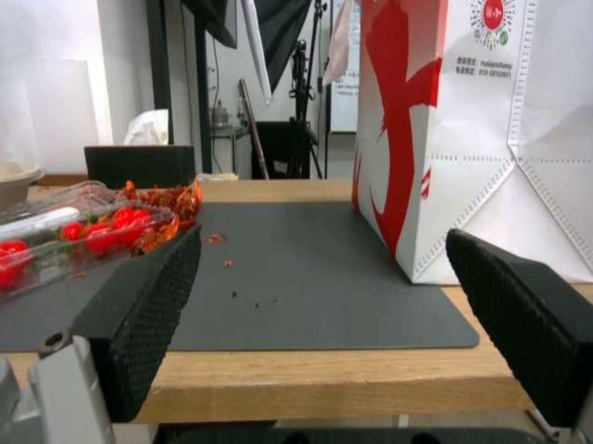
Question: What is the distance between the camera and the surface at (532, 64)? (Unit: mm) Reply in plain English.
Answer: The surface at (532, 64) is at a depth of 269 mm.

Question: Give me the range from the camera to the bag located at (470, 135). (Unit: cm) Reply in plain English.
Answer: The bag located at (470, 135) appears at a camera distance of 27.6 cm.

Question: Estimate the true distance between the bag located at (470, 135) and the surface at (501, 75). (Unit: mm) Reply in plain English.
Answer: The actual distance between the bag located at (470, 135) and the surface at (501, 75) is close to 48 mm.

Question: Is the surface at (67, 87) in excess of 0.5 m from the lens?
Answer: yep

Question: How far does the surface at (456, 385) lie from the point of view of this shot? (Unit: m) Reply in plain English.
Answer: The range from the camera to the surface at (456, 385) is 0.195 m.

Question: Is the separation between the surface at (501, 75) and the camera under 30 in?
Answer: yep

